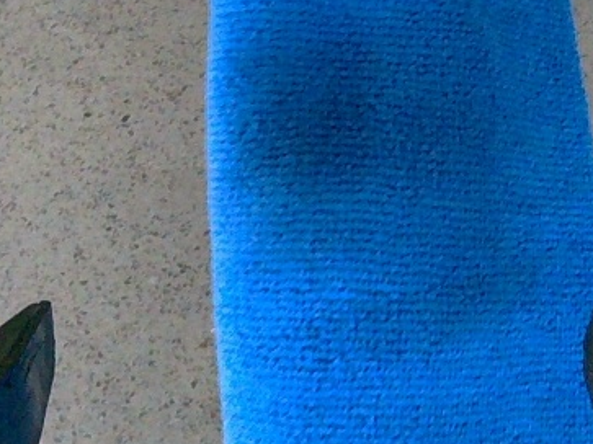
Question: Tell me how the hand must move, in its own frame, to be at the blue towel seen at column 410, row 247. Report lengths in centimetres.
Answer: right: 2.9 centimetres, then down: 2.0 centimetres, then forward: 5.2 centimetres

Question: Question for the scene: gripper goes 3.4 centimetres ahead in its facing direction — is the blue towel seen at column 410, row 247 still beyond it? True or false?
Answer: true

